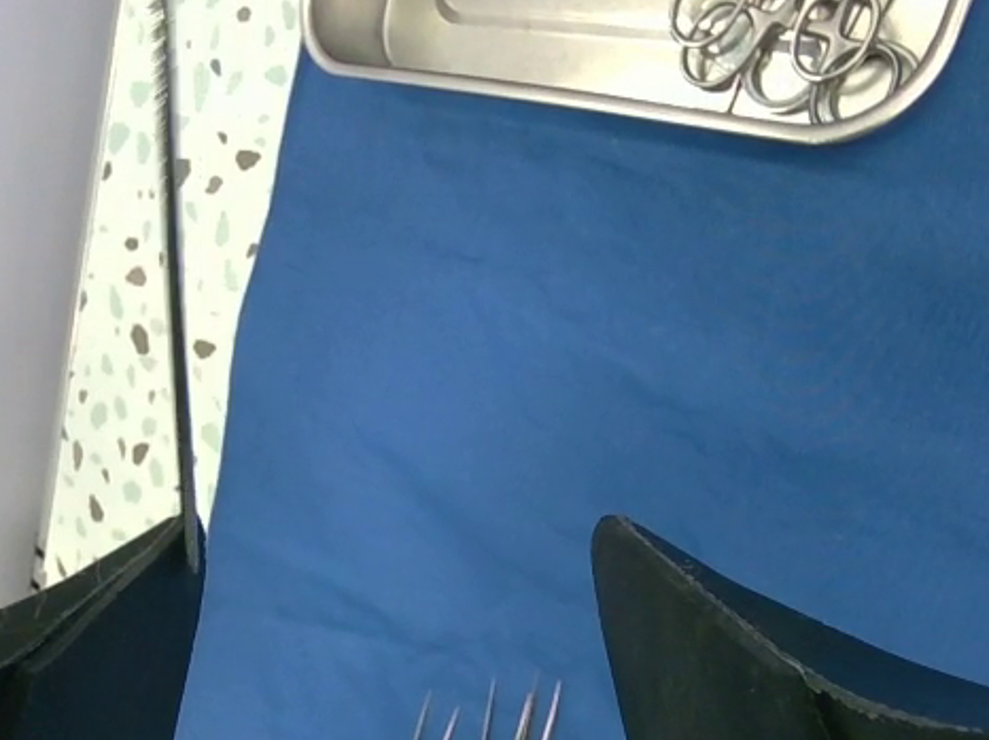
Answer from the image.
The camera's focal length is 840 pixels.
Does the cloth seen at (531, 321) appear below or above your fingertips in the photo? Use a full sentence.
The cloth seen at (531, 321) appears above the fingertips in the photo.

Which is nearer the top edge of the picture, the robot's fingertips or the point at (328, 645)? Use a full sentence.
The robot's fingertips are closer to the top edge than the point at (328, 645).

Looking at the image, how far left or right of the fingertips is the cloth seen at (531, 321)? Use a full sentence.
To be in line with the cloth seen at (531, 321), the fingertips should slide 0.051m to the right.

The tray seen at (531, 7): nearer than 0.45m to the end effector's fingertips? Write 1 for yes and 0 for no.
1

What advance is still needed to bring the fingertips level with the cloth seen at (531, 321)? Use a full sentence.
The axial distance from the jaws to the cloth seen at (531, 321) is 0.167m.

